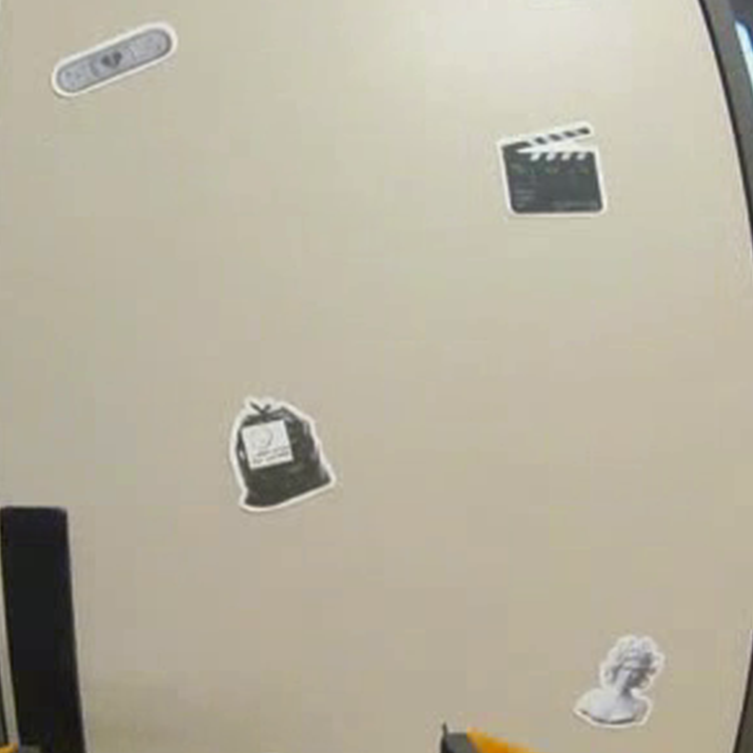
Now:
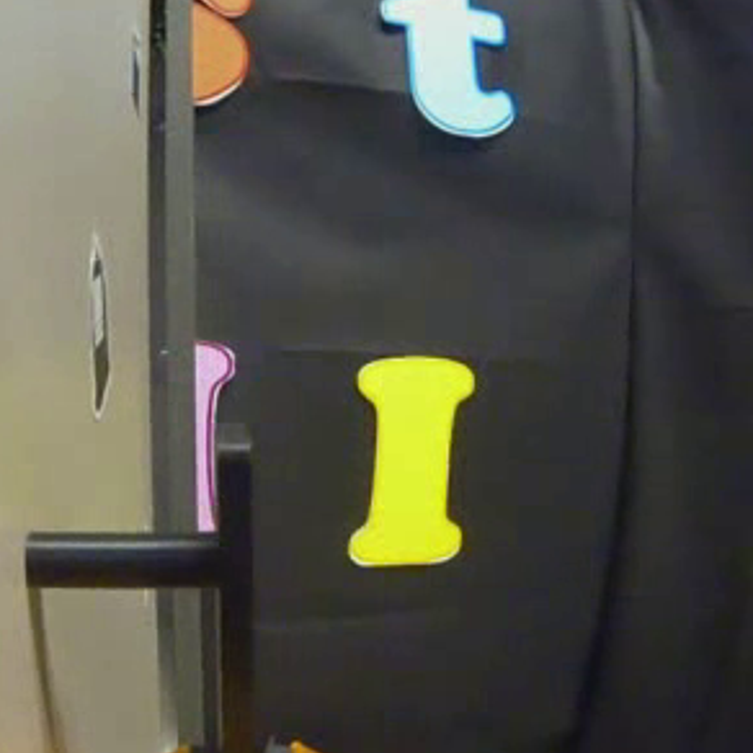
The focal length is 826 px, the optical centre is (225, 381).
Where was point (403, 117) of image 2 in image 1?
hidden
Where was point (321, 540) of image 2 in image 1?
hidden
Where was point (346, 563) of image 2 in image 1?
hidden
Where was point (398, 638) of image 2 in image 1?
hidden
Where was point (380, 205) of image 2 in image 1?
hidden
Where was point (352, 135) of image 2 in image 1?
hidden
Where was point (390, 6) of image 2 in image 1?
hidden
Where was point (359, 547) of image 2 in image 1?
hidden
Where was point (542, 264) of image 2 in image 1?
out of view
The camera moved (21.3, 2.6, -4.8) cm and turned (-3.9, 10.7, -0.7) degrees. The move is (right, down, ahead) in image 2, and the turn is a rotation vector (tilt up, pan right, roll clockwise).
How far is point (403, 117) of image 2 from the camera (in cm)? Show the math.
In image 1: hidden, so can't triangulate
Estimated depth ≈ 100.4 cm
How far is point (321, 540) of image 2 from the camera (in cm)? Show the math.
In image 1: hidden, so can't triangulate
Estimated depth ≈ 100.2 cm
